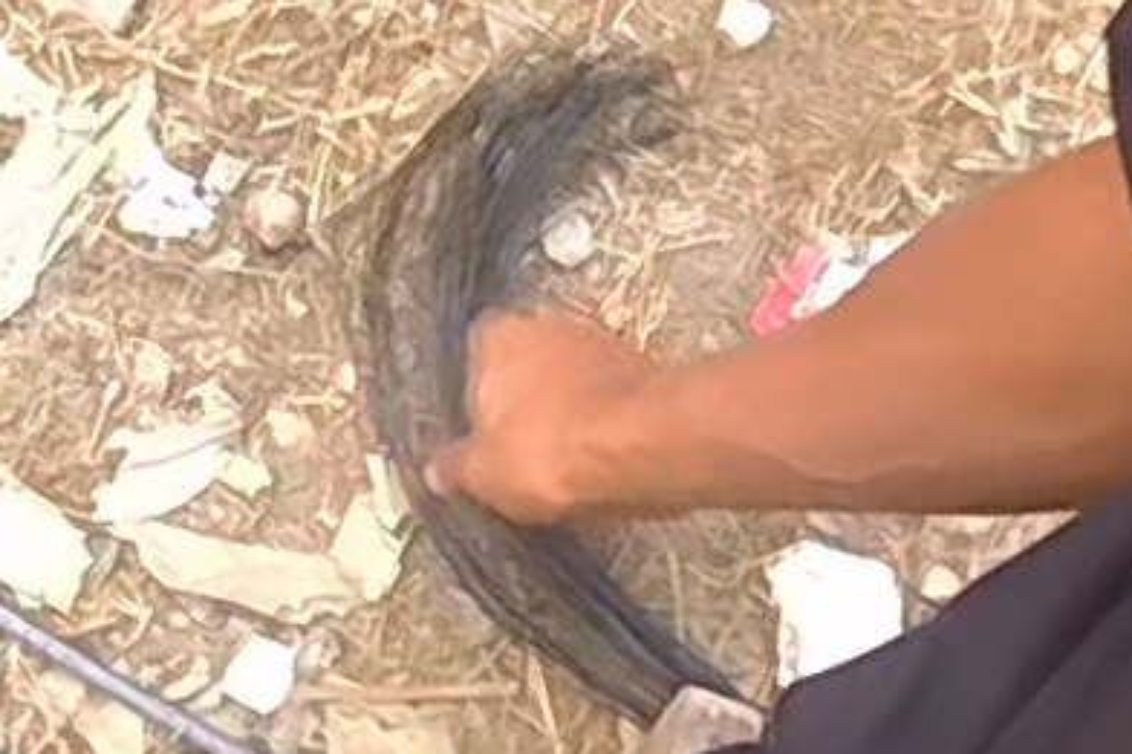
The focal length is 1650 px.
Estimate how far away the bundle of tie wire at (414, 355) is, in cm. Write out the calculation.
Endpoints: (568, 49), (641, 725)
Real size: about 31.7 cm
Size in pixels = sqrt((641 - 568)^2 + (725 - 49)^2) = 680 px
Depth = focal length * real size / size in pixels = 1650 * 31.7 / 680 = 76.9 cm
